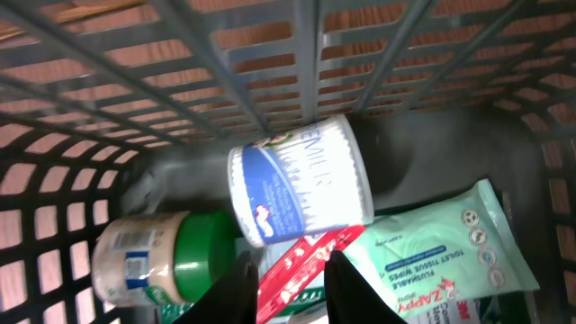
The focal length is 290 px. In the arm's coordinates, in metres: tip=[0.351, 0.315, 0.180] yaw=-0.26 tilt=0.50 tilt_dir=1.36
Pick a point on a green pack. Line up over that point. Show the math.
Green pack: pixel (435, 255)
Going straight down, the gripper lands at: (292, 222)
Offset right in the image: about 0.106 m
Offset up in the image: about -0.031 m
Image right, in the arm's axes = (cos(yaw), sin(yaw)) = (cos(-0.26), sin(-0.26)) = (0.966, -0.257)
Image up, in the arm's axes = (-sin(yaw), cos(yaw)) = (0.257, 0.966)
Move = offset right * image right + offset up * image up = 0.106 * (0.966, -0.257) + (-0.031) * (0.257, 0.966) = (0.094, -0.057) m
Target = tip + move = (0.351, 0.315) + (0.094, -0.057) = (0.445, 0.258) m
Length of the move = sqrt(0.094^2 + (-0.057)^2) = 0.110 m
Lined up to begin with (within 0.02 m)? 0.110 >= 0.02, so no
